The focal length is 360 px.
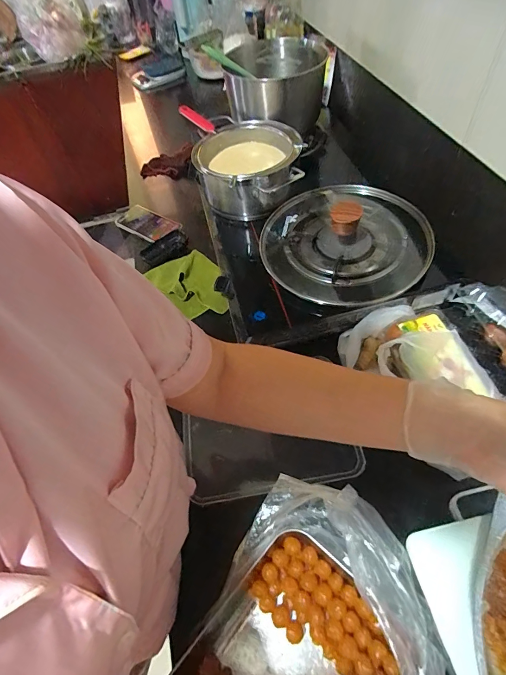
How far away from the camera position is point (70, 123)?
6.217 ft

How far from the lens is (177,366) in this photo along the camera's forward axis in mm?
303

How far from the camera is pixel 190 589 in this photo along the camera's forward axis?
1.507 ft

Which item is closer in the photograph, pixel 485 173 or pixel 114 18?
pixel 485 173

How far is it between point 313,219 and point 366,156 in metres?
0.401

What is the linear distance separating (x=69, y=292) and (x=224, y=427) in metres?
0.374

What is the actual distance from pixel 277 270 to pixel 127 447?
0.440 meters

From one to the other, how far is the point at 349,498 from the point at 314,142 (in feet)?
2.463

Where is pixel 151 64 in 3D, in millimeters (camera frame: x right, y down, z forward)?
(-483, -1296, 1695)

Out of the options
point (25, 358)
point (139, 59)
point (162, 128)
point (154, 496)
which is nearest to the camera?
point (25, 358)

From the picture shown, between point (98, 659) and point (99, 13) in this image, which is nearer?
point (98, 659)

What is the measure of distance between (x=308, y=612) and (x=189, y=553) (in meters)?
0.168

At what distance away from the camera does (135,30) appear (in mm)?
1716

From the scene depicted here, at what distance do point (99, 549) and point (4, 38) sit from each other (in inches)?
104.79

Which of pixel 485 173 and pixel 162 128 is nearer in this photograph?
pixel 485 173

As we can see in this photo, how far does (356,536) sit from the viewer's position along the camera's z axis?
37.7 cm

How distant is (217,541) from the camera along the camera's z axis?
1.580 feet

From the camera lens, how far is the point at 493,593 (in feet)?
1.119

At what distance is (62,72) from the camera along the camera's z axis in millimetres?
1739

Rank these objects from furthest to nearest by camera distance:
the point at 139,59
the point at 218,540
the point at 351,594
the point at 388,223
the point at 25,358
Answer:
the point at 139,59
the point at 388,223
the point at 218,540
the point at 351,594
the point at 25,358

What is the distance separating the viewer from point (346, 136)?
99.1cm

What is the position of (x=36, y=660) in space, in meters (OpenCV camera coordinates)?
(-0.107, 0.160, 0.177)

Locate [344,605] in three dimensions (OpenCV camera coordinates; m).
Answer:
(0.102, 0.297, 0.396)
